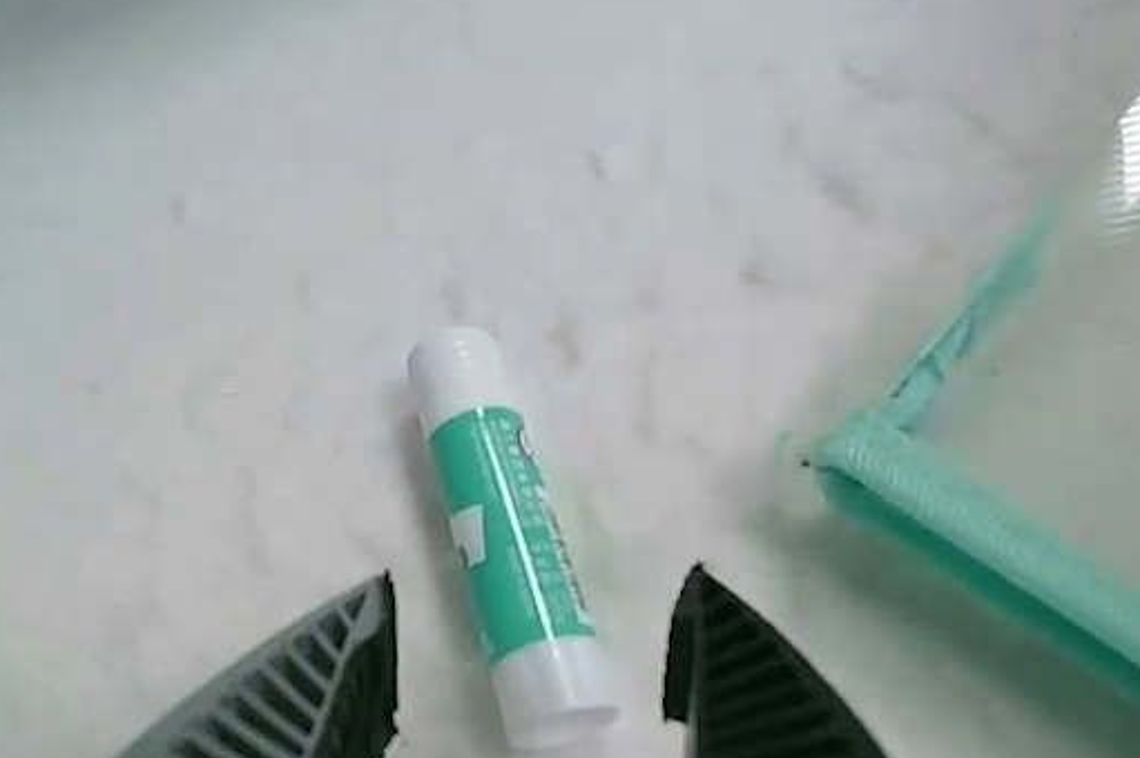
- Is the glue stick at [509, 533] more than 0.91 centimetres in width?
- Yes
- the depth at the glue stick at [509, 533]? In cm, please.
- 19.1 centimetres
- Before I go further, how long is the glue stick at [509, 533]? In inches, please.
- 3.5 inches
